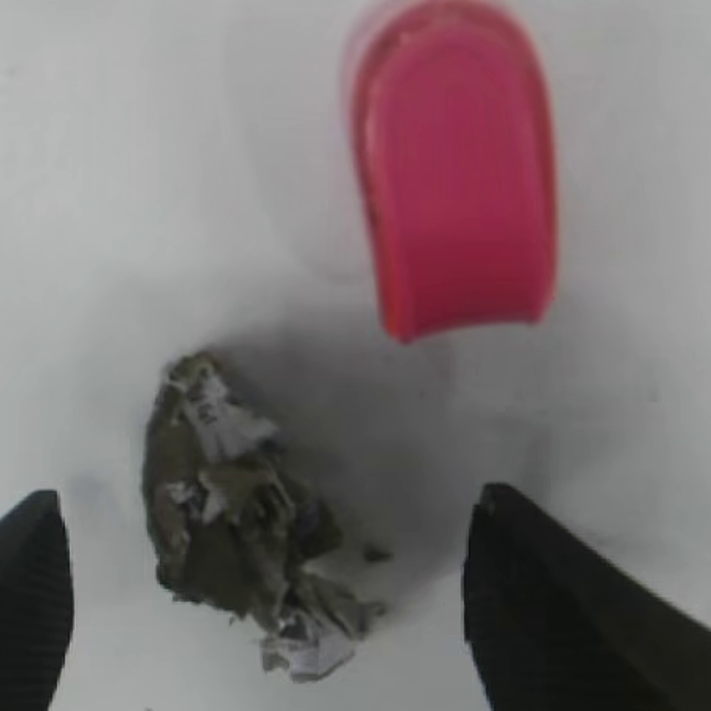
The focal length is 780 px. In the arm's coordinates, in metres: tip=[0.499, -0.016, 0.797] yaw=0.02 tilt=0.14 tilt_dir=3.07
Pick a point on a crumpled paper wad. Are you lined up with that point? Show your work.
Crumpled paper wad: pixel (235, 512)
Spot straight below the gripper: (262, 509)
Gap right in the picture: about -0.002 m
Gap up in the picture: about 0.007 m
Picture right, in the arm's axes = (cos(yaw), sin(yaw)) = (cos(0.02), sin(0.02)) = (1.000, 0.020)
Picture up, in the arm's axes = (-sin(yaw), cos(yaw)) = (-0.020, 1.000)
Move = gap right * picture right + gap up * picture up = -0.002 * (1.000, 0.020) + 0.007 * (-0.020, 1.000) = (-0.002, 0.007) m
Target = tip + move = (0.499, -0.016) + (-0.002, 0.007) = (0.497, -0.009) m
Distance to move = sqrt((-0.002)^2 + 0.007^2) = 0.007 m
Lined up (within 0.02 m)? 0.007 < 0.02, so yes
